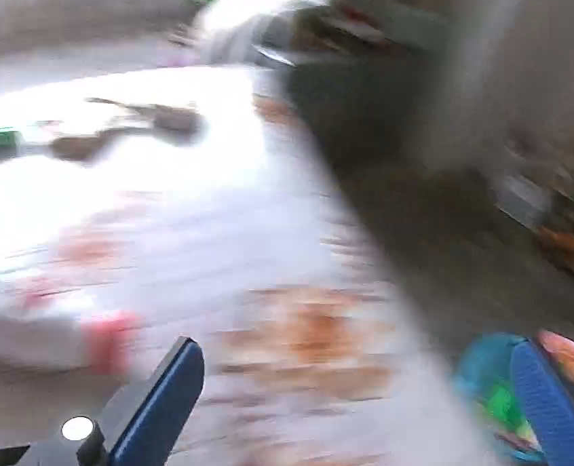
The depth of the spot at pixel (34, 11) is 153.1 cm.
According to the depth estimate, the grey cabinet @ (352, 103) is 111.9 cm from the camera.
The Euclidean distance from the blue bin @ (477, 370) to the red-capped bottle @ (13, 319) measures 77.9 cm.
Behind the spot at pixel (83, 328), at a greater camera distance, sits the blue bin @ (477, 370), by 48.5 cm.
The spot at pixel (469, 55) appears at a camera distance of 115.4 cm.
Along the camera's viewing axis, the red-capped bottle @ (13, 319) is 22.5 cm out.
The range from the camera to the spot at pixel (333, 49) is 101.0 cm.
